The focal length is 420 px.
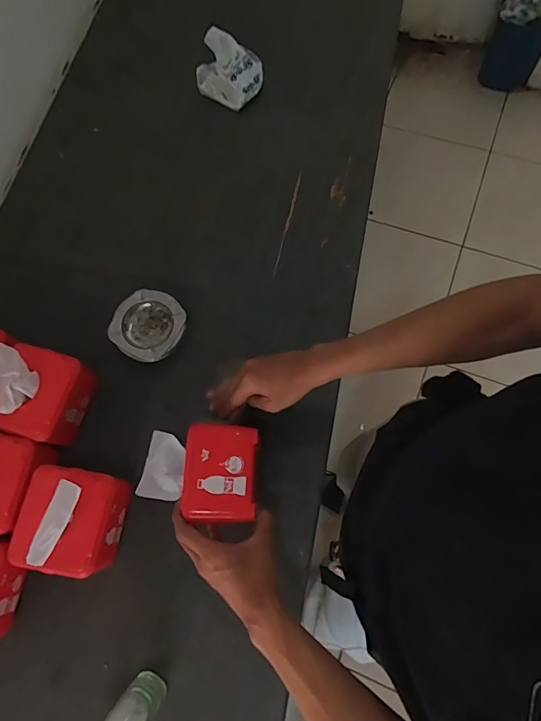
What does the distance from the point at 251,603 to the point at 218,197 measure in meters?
0.753

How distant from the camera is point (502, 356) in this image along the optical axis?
44.8 cm

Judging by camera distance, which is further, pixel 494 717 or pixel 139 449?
pixel 139 449

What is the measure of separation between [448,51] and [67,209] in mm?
1892

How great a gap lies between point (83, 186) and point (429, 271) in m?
1.237

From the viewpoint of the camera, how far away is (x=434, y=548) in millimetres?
316

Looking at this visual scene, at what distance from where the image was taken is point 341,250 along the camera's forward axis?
30.25 inches

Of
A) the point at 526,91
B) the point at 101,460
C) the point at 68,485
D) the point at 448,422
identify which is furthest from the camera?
the point at 526,91

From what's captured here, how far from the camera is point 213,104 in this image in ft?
2.937

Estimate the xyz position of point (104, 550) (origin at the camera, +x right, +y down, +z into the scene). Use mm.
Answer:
(-222, 255, 566)

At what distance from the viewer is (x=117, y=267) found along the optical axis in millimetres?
870

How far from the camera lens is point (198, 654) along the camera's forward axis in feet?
1.850

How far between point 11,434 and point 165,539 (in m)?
0.270

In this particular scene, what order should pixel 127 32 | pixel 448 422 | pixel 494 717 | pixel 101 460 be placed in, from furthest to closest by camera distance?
pixel 127 32, pixel 101 460, pixel 448 422, pixel 494 717

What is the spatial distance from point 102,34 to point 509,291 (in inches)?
44.85

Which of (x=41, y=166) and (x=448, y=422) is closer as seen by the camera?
(x=448, y=422)

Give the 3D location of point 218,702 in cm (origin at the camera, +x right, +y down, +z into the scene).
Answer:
(-6.7, 43.9, 54.3)

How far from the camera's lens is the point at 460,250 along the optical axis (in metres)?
1.585

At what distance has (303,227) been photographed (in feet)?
2.541

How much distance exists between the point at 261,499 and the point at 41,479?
12.03 inches

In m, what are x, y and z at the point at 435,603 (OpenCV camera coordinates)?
(0.115, 0.170, 0.296)

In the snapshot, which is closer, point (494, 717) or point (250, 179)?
point (494, 717)

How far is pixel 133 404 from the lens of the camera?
0.712 metres
